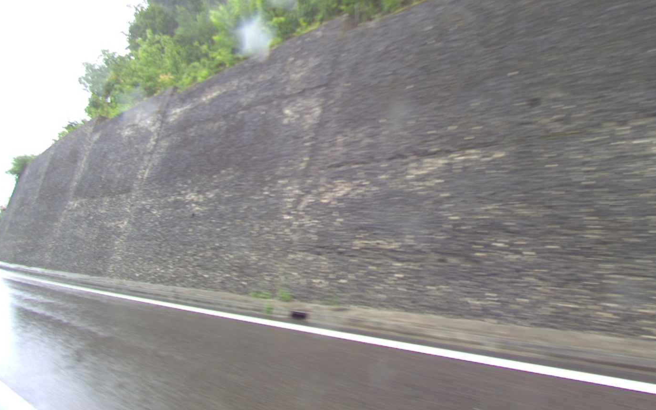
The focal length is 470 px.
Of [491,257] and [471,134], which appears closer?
[491,257]

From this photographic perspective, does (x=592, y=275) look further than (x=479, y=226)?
No

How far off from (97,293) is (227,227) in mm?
4844

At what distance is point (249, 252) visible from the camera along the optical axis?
11.8 meters

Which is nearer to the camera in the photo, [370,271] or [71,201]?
[370,271]

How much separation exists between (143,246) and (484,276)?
501 inches

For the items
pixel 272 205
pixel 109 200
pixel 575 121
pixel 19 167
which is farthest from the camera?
pixel 19 167

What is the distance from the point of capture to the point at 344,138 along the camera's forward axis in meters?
10.6

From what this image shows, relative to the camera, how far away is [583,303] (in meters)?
6.06

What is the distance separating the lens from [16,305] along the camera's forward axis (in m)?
12.2

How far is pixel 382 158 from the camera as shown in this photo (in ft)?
31.3

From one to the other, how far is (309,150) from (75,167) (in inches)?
803

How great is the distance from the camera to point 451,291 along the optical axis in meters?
7.49

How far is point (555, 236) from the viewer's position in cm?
661

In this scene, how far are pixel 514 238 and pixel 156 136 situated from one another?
1553 centimetres

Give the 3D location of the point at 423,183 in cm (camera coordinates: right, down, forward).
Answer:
(174, -38, 855)

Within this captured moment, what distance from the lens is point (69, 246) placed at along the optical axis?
23.0 metres

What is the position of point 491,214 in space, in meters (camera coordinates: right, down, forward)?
(2.63, 0.14, 7.43)

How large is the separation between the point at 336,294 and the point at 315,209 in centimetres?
208

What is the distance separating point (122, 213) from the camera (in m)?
18.9

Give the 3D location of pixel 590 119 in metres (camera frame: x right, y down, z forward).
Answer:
(3.86, -1.23, 6.75)

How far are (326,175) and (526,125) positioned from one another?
4.54m

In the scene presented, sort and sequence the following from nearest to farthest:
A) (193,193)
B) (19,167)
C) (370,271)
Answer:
(370,271)
(193,193)
(19,167)
